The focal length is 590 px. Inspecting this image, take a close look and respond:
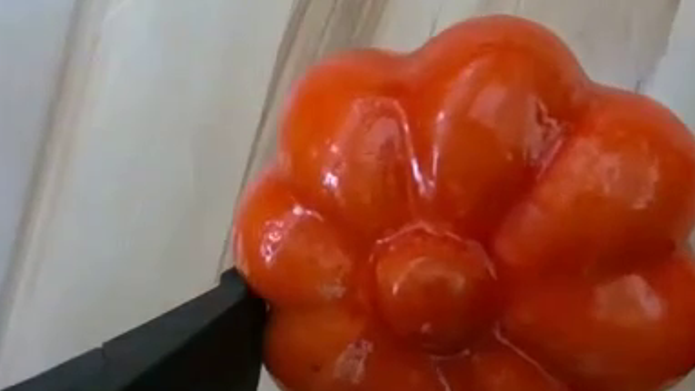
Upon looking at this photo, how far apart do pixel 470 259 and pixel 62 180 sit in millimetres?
120

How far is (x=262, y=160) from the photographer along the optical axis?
14.8 centimetres

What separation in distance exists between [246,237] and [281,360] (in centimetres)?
2.1

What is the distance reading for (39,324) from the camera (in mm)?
166

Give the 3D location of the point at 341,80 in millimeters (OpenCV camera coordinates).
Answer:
(-1, -18, 93)

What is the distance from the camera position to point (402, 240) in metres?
0.086

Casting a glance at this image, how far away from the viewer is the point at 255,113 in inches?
5.81

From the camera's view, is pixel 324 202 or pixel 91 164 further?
pixel 91 164

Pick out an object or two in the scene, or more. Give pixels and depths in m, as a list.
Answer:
- red ribbed tomato (475, 242): 0.085 m

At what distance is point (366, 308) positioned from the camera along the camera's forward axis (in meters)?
0.090

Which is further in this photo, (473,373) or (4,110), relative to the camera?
(4,110)

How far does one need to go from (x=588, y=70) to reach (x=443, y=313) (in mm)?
76

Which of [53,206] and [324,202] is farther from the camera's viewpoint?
[53,206]

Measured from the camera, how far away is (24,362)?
168mm

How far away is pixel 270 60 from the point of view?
0.146 meters

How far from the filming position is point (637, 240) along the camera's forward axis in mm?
78

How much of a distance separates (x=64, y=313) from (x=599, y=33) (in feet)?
0.494

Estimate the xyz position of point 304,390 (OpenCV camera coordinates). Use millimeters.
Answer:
(-6, 31, 95)
